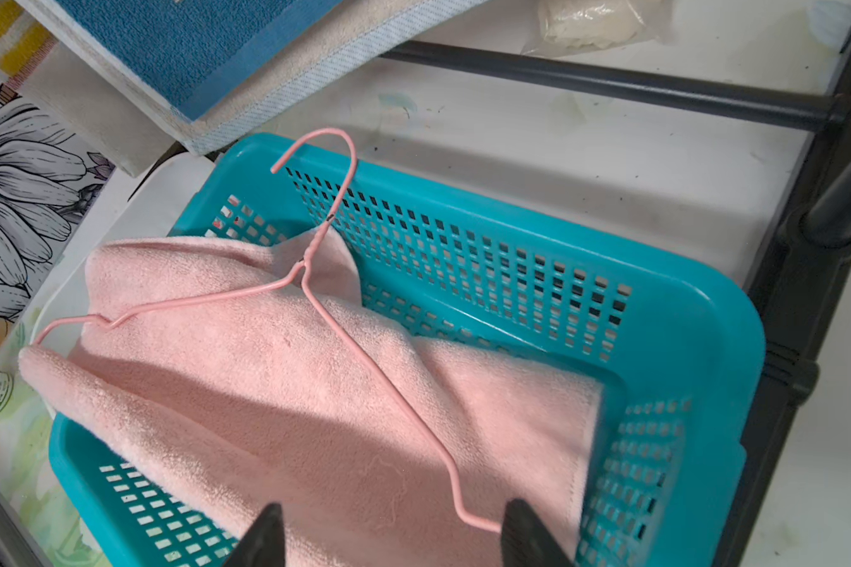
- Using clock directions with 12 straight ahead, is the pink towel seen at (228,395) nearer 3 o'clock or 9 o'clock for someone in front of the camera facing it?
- 3 o'clock
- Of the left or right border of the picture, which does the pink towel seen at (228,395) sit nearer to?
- left
